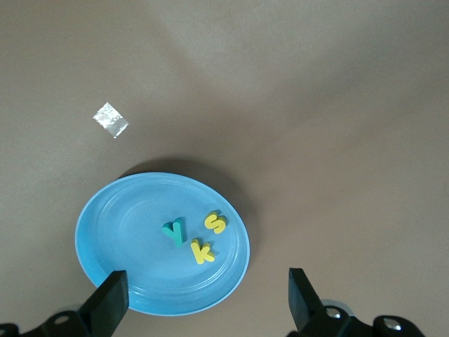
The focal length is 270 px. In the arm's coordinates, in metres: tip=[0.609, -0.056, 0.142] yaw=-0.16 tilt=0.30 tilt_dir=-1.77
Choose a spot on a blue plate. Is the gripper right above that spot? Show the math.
Blue plate: pixel (119, 235)
Spot straight below the gripper: (218, 177)
Offset right in the image ≈ -0.118 m
Offset up in the image ≈ -0.070 m
Image right, in the arm's axes = (cos(yaw), sin(yaw)) = (cos(-0.16), sin(-0.16)) = (0.987, -0.159)
Image up, in the arm's axes = (-sin(yaw), cos(yaw)) = (0.159, 0.987)
Move = offset right × image right + offset up × image up = -0.118 × (0.987, -0.159) + (-0.070) × (0.159, 0.987) = (-0.128, -0.050) m
Goal = tip + move = (0.609, -0.056) + (-0.128, -0.050) = (0.481, -0.106) m
Length of the move = √((-0.128)² + (-0.050)²) = 0.137 m
Lined up (within 0.02 m)? 0.137 ≥ 0.02, so no
